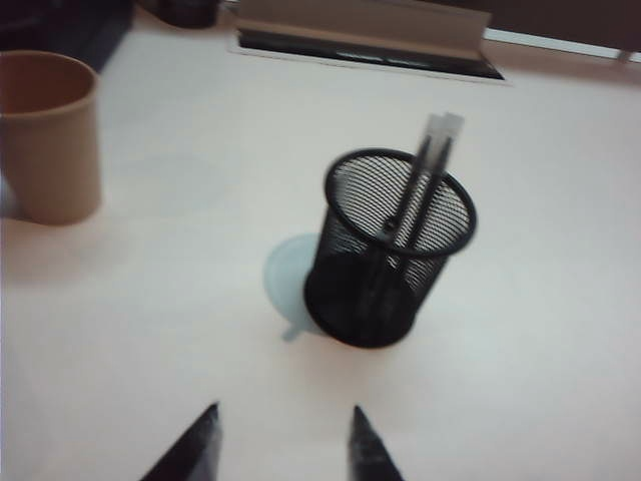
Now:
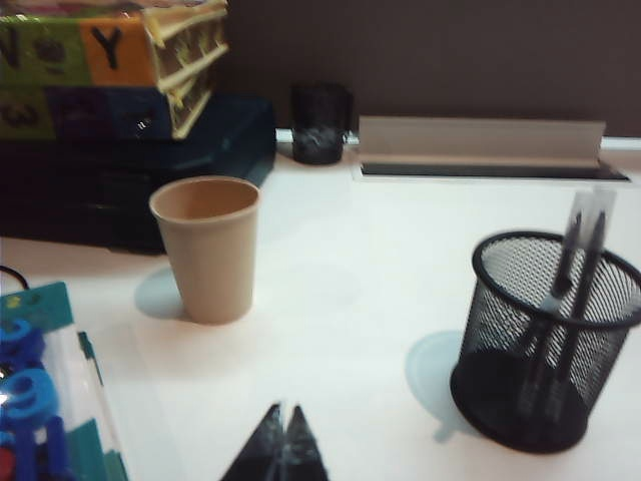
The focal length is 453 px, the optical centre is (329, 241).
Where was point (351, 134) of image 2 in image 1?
out of view
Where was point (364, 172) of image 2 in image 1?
[241, 43]
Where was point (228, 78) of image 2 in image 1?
out of view
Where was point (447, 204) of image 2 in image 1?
[326, 92]
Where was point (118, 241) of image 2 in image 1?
out of view
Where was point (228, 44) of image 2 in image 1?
out of view
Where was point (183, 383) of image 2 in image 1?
[21, 293]
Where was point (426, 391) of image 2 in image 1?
[280, 294]
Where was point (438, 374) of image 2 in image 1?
[293, 277]
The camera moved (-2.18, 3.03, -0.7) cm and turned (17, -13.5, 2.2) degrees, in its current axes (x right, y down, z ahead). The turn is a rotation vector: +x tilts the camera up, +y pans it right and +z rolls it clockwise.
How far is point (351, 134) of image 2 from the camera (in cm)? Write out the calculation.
Same point in image 1: out of view, so can't triangulate
Depth: about 72.3 cm
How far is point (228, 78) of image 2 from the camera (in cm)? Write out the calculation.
Same point in image 1: out of view, so can't triangulate
Depth: about 66.6 cm
